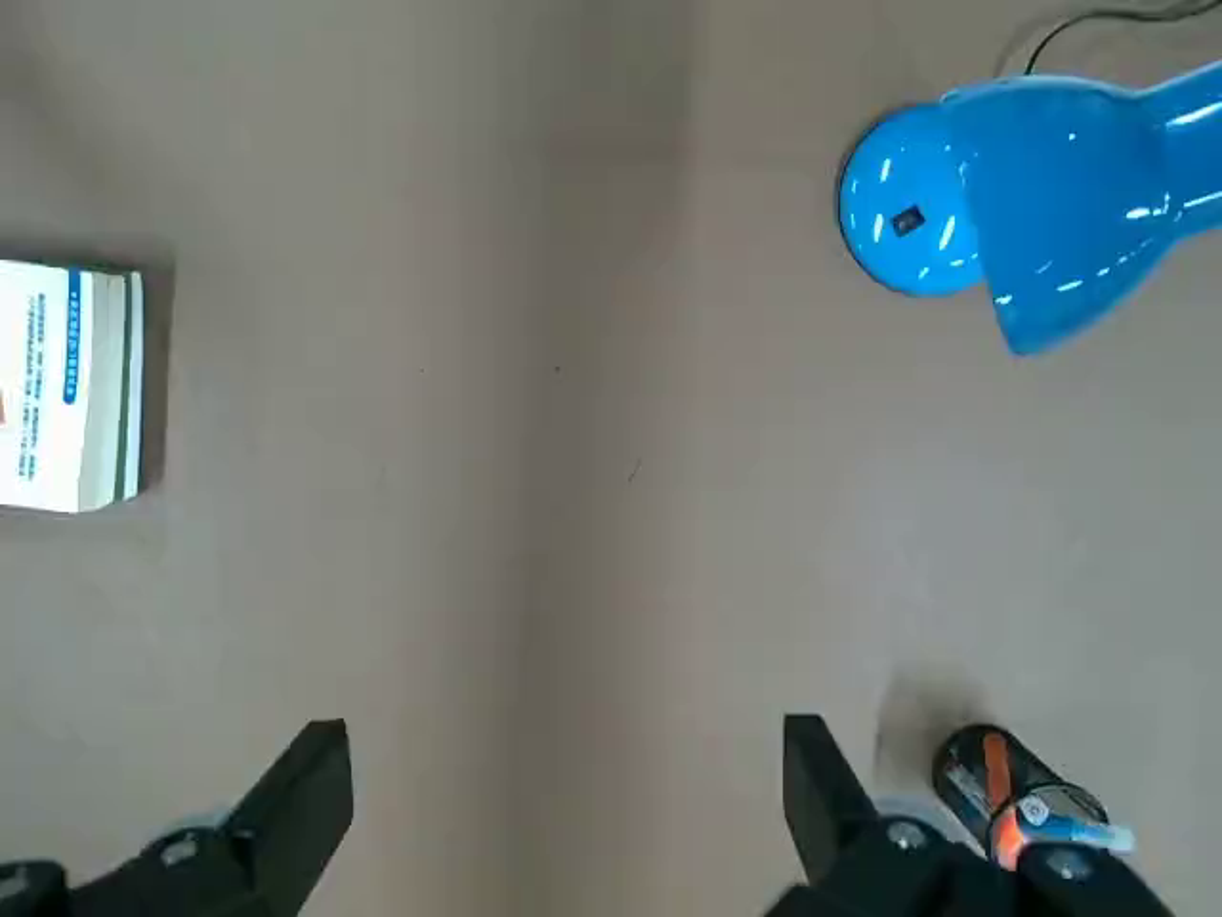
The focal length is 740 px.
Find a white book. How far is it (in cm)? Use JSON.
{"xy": [69, 319], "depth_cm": 50.2}
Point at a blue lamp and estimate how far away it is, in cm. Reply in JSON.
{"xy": [1045, 190], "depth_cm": 24.8}
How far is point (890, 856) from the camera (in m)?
0.091
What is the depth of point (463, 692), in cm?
59.2
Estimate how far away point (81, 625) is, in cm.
57.8
